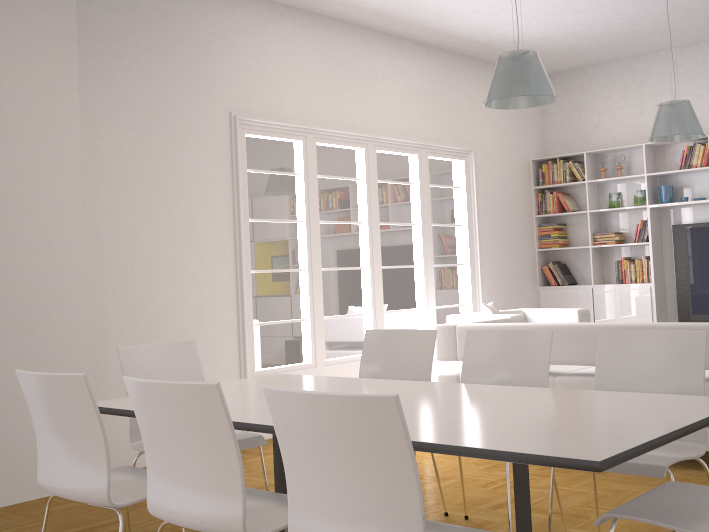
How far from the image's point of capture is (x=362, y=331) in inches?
310

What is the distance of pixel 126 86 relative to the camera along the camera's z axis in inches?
238

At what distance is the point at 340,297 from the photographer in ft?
25.2

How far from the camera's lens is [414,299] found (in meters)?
8.48

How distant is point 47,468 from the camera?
3.32 m

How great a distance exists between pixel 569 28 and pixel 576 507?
17.4ft

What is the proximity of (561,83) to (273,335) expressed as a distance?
5206mm

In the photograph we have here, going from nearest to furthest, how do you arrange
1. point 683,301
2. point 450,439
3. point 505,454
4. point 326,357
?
point 505,454 < point 450,439 < point 326,357 < point 683,301

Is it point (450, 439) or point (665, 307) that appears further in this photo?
point (665, 307)

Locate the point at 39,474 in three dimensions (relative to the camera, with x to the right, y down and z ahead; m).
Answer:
(-1.19, 0.79, 3.38)

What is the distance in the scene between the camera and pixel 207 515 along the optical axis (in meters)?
2.70

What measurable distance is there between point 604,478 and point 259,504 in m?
2.83

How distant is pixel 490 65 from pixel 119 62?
15.8 ft

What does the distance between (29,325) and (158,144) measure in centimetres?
165

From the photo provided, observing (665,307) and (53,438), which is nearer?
(53,438)

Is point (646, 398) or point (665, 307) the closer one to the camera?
point (646, 398)

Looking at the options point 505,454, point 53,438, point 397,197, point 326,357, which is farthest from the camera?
point 397,197

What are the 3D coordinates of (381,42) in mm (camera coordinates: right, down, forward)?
(252, -2084, 8197)

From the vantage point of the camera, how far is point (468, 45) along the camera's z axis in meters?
8.88

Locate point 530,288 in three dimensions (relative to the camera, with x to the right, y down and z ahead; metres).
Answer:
(1.98, 0.25, 10.03)

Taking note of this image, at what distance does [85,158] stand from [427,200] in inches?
149

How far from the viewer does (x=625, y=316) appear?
9.48 meters

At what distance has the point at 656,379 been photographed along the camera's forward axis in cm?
378
